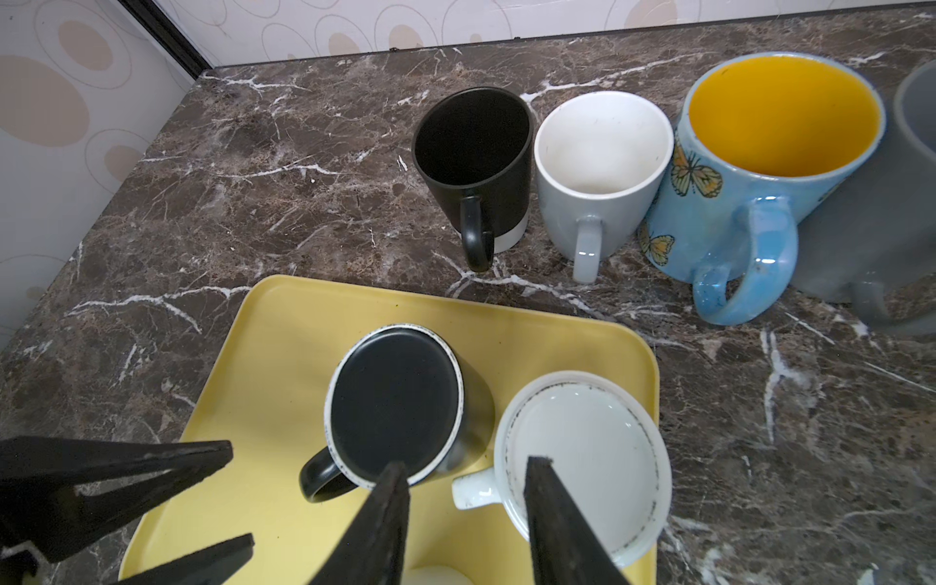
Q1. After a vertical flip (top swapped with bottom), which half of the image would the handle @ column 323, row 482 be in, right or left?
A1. Left.

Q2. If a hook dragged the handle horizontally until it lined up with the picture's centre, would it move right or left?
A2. Right.

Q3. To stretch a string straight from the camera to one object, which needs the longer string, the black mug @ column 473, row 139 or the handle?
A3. The black mug.

